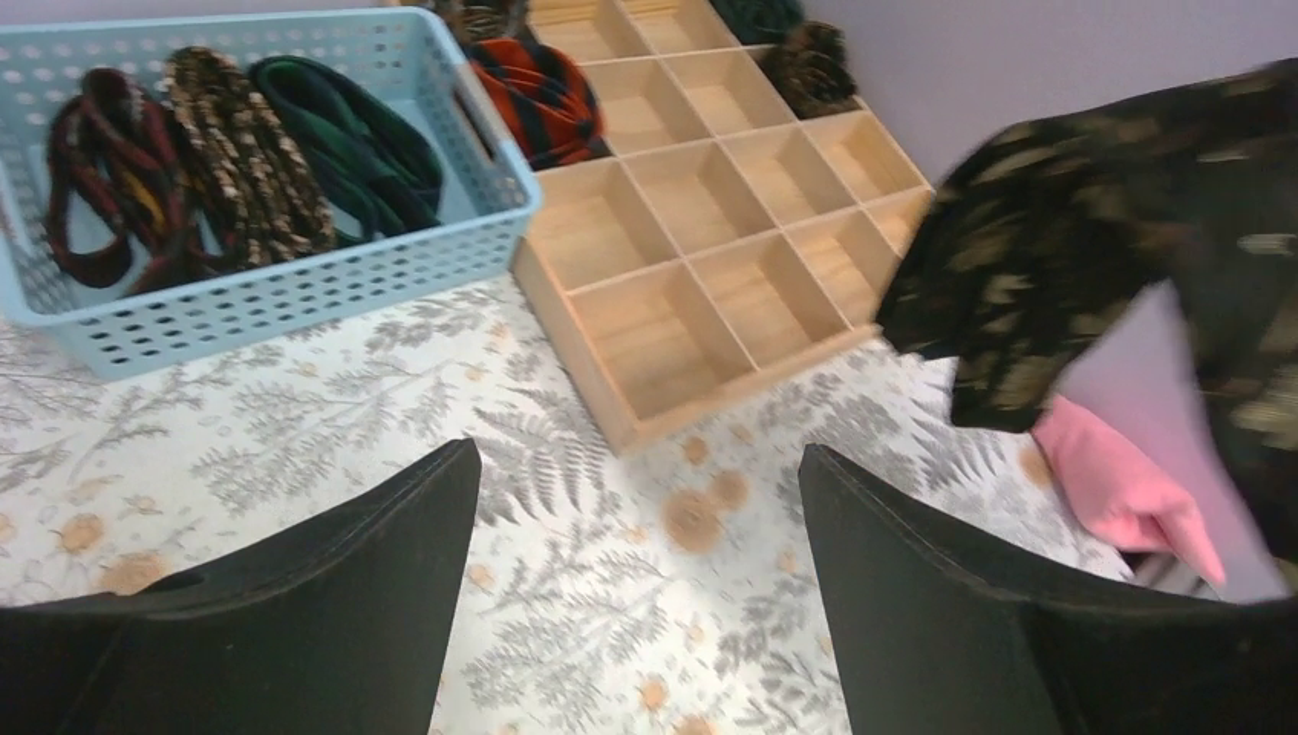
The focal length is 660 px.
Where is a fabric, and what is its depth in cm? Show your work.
Location: (1133, 506)
Edge pixels: (1099, 536), (1157, 467)
Apparent size = sqrt((1157 - 1099)^2 + (536 - 467)^2) = 90 px
Actual size: about 7.8 cm
Depth = focal length * actual size / apparent size = 660 * 7.8 / 90 = 57.2 cm
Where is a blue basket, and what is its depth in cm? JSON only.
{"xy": [389, 46], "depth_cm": 50.9}
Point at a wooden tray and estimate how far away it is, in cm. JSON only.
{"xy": [665, 271], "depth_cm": 52.1}
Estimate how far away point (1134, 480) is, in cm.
55.9
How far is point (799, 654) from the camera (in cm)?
45.8
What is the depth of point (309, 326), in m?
0.45
